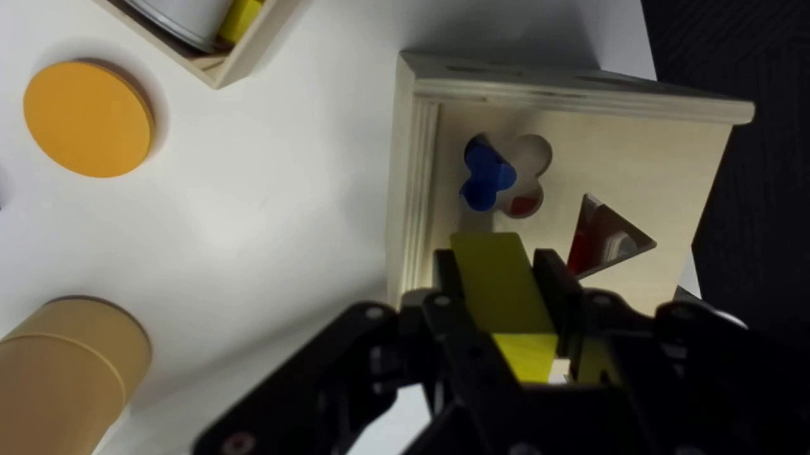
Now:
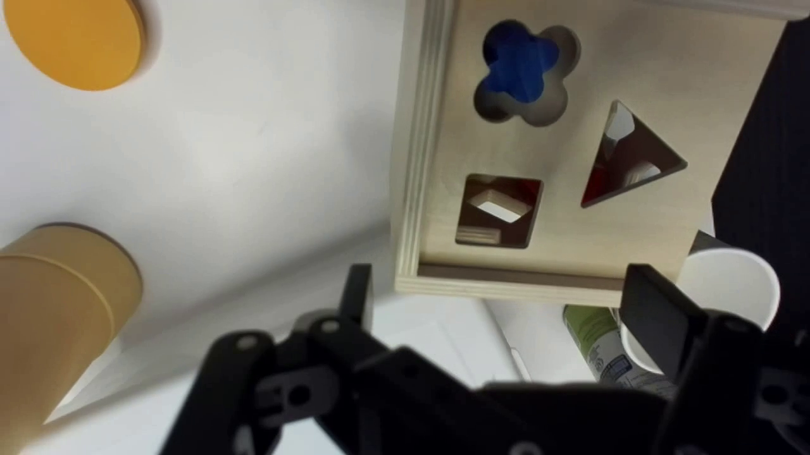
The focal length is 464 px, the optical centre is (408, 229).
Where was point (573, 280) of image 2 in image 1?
hidden
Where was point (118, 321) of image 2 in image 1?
[128, 388]
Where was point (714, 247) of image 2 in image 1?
hidden
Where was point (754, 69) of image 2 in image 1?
[709, 163]
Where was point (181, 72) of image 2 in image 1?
[187, 155]
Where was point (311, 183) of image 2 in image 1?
[311, 248]
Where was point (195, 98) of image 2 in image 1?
[200, 177]
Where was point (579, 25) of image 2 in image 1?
[550, 133]
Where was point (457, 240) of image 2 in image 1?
hidden
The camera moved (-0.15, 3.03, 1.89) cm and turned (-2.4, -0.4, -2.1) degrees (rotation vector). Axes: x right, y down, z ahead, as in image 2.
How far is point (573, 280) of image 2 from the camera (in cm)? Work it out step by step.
In image 1: hidden, so can't triangulate
Estimated depth ≈ 22.0 cm
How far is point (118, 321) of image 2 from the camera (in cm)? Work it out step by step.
In image 1: (128, 388)
Lens distortion: small
With the camera's turn undone = (128, 388) rotated by (2.4, 0.4, 2.1) degrees = (131, 356)
Disparity in y = 356 - 321 = 35 px
Pixels from centre = 356 - 229 = 127 px
Depth = (focal length * move down - pixels from centre * move ahead) / disparity = (464 * 3.03 - 127 * 1.89) / 35 = (1405.92 - 240.03) / 35 = 1165.89 / 35 = 33.3 cm
